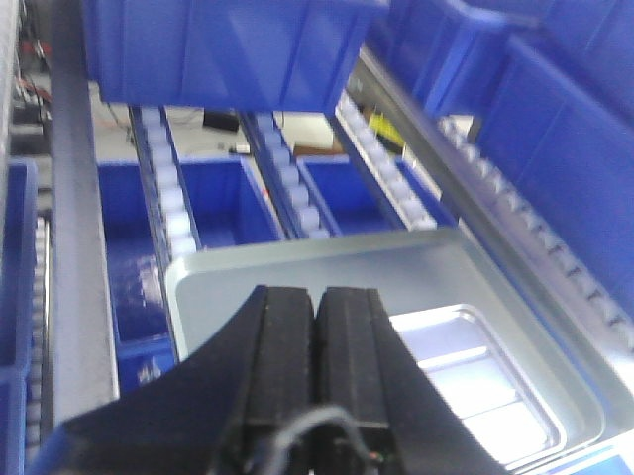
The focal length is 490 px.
So how far away from us is the silver tray at [476, 366] in this picture? Roughly is fine.
Answer:
roughly 45cm
If I'm looking through this camera, how far away is point [431, 272]? Roughly is fine.
Answer:
roughly 51cm
How much distance separates the camera from point [85, 264]? Roughly is fine.
Answer:
roughly 39cm
which is nearer, point [68, 359] or point [489, 459]
Answer:
point [489, 459]
Point [280, 189] is less than 100cm from camera, true? Reply YES or NO.
Answer:
YES
does point [510, 181] exceed 100cm in distance from the camera
Reply YES or NO.
Answer:
NO
What's the z-distance of point [411, 317] from the camera? Roughly is fine.
Answer:
roughly 48cm
How much distance lies between the silver tray at [476, 366] and point [510, 181], point to point? Roughly is fine.
Answer:
roughly 33cm
